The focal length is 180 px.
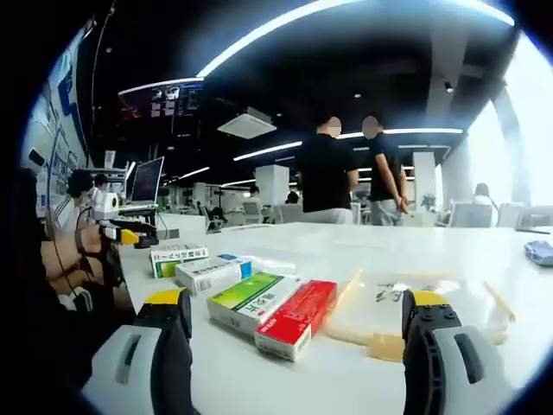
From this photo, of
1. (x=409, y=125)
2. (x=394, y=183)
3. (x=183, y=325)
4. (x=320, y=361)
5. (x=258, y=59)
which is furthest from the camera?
(x=409, y=125)

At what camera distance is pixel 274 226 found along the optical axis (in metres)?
1.166

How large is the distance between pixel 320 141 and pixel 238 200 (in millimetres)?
3790

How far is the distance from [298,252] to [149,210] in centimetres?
76.6

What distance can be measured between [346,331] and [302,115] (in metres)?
4.069

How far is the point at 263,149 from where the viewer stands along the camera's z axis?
4.825 metres

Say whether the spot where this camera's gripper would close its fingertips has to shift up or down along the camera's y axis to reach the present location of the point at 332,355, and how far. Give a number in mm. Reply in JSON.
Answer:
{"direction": "down", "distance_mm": 79}

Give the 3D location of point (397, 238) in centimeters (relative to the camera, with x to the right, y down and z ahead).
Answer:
(42.9, 11.6, 67.9)

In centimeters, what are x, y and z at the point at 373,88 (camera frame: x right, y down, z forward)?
(139.5, -215.7, 249.3)

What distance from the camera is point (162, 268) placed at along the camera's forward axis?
26.5 cm

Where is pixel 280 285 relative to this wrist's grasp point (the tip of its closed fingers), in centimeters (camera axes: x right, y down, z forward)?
(-3.0, 4.5, 10.1)

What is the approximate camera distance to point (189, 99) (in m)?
0.727

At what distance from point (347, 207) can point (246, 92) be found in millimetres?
2757

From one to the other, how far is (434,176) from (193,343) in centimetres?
537.9

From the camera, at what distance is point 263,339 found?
0.131m

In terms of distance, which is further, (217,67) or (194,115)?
(217,67)

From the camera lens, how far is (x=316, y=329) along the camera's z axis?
0.539ft

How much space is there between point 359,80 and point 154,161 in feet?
10.154

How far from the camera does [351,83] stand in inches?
96.66

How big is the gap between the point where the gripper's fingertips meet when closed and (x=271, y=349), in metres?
0.076

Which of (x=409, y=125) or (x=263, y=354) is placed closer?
(x=263, y=354)

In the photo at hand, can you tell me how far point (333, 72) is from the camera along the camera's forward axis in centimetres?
222.2

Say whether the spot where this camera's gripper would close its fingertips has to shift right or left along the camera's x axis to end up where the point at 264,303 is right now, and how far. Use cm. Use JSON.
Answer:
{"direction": "left", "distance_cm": 4.4}

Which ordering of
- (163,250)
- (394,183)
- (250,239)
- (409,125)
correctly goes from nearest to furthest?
(163,250) < (250,239) < (394,183) < (409,125)

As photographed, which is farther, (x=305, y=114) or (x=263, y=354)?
(x=305, y=114)

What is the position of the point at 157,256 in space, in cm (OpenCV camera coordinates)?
(-25.5, 8.5, 26.2)

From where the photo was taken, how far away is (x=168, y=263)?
275mm
